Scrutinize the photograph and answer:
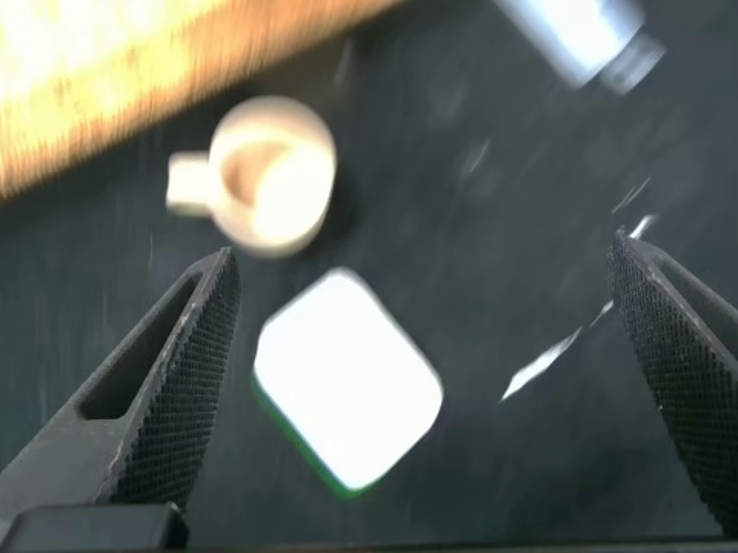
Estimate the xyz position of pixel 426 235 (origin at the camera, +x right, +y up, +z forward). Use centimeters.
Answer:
(3.1, 2.2, 26.5)

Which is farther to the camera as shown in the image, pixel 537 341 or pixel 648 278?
pixel 537 341

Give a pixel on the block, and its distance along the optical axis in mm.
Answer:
(348, 381), 236 mm

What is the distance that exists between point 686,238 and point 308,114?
22.8 centimetres

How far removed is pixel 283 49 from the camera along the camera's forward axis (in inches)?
10.43

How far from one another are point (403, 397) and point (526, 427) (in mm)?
74

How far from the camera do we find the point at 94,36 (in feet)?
0.621

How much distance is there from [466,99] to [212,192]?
14.8cm

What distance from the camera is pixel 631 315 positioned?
0.108 metres

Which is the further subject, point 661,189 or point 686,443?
point 661,189

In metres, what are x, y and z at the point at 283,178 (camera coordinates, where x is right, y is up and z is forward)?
(-0.042, 0.048, 0.245)

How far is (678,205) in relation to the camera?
0.285m

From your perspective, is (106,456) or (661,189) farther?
(661,189)

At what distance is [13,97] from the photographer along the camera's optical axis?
19.6 cm

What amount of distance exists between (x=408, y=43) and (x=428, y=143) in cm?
5.8

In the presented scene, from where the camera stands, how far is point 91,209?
246 millimetres

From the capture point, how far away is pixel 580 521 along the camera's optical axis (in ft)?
0.852

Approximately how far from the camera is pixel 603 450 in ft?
0.871
